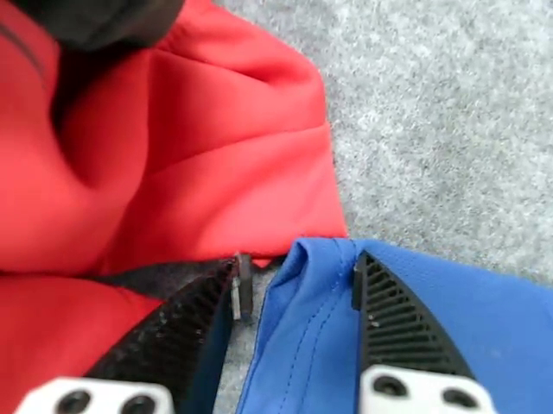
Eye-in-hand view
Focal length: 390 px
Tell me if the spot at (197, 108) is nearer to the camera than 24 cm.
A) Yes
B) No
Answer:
A
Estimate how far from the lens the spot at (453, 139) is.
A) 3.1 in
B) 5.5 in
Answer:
B
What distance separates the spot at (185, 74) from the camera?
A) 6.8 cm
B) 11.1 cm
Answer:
B
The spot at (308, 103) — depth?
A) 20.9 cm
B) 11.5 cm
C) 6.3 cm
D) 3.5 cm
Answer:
B
